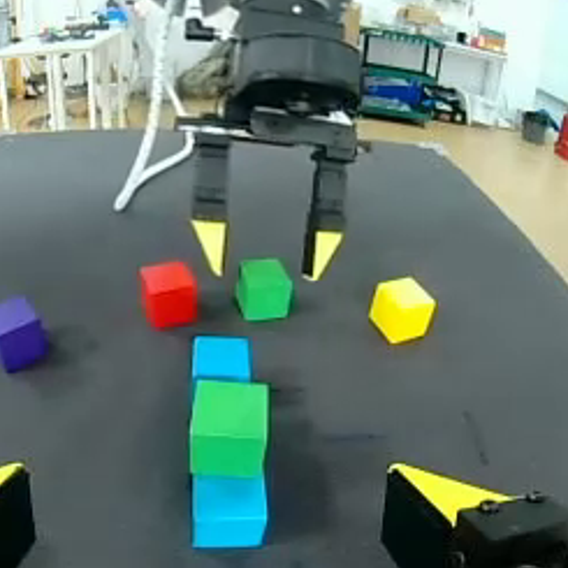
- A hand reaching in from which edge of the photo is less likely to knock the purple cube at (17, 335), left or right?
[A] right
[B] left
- A
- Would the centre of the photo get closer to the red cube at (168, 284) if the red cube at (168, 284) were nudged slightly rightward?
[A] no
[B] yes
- B
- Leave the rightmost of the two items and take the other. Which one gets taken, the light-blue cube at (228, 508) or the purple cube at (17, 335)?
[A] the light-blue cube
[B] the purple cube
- B
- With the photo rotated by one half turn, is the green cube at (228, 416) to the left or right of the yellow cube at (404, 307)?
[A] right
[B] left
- A
